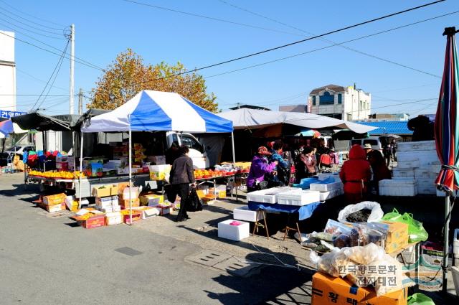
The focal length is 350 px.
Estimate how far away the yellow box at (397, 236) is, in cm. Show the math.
Edge pixels: (393, 222), (393, 255)
Actual span ~ 36.3 cm
Apparent span = 255 - 222 = 33 px
Depth = focal length * actual span / apparent span = 350 * 36.3 / 33 = 385.0 cm
